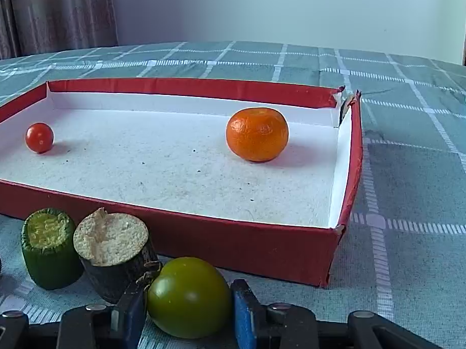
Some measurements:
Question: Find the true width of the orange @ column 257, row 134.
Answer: Around 45 millimeters across.

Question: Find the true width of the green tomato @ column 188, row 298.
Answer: Around 30 millimeters across.

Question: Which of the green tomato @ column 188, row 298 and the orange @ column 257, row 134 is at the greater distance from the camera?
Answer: The orange, it's more distant.

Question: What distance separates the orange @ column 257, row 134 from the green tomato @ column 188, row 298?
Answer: approx 159 millimeters

